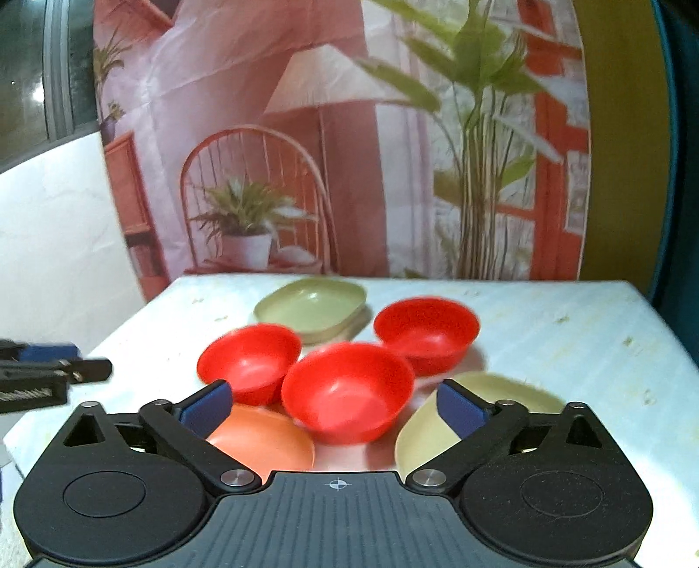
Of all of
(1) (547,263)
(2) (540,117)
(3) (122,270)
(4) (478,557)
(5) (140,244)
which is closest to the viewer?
(4) (478,557)

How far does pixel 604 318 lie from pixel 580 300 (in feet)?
0.20

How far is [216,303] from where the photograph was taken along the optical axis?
57.5cm

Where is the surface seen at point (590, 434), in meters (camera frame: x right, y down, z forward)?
(0.069, 0.035, 0.064)

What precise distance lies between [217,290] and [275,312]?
204 millimetres

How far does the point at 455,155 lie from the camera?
502mm

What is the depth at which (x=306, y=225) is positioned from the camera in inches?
26.66

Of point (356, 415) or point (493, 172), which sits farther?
point (493, 172)

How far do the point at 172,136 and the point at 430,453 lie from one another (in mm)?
843

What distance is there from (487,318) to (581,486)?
41.5 centimetres

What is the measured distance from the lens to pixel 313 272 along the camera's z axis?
0.73 m

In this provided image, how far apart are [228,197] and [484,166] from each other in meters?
0.55

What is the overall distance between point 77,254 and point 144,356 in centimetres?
81.5

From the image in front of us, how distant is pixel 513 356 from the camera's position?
1.137 feet

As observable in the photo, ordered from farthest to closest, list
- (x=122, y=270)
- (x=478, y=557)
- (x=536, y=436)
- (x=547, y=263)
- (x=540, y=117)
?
(x=122, y=270)
(x=547, y=263)
(x=540, y=117)
(x=536, y=436)
(x=478, y=557)

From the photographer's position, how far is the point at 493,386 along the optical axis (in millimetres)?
280

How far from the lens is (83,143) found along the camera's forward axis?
0.78m

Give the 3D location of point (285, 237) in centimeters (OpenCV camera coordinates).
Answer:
(-11.1, -15.1, 70.8)

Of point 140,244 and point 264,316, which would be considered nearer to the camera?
point 264,316

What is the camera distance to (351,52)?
45.7cm

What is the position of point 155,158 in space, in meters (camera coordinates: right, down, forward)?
(-0.482, -0.395, 0.714)

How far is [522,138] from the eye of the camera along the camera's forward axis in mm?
438

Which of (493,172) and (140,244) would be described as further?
(140,244)
